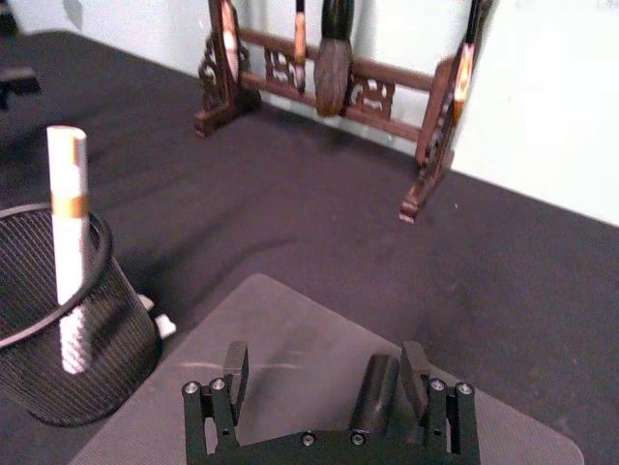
I need the depth offset of point (188, 38) relative to point (334, 395), please. Roughly is fine.

Approx. 30 centimeters.

Is the distance from the camera to point (45, 378) smaller than the distance from the camera to the dark pen at pixel (376, 388)?

Yes.

Camera-to-point (509, 60) range? Roughly is fine.

Approx. 31 centimeters.

